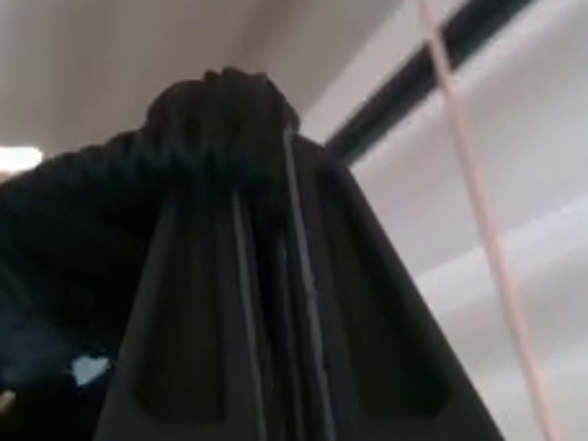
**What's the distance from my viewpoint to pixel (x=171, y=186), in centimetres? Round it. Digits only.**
12

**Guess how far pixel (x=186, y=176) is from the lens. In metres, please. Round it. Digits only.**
0.11

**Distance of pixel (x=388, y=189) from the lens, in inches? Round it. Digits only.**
36

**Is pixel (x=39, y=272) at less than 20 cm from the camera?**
Yes

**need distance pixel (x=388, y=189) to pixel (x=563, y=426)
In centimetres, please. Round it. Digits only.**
39

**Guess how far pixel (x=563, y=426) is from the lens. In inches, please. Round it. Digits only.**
42

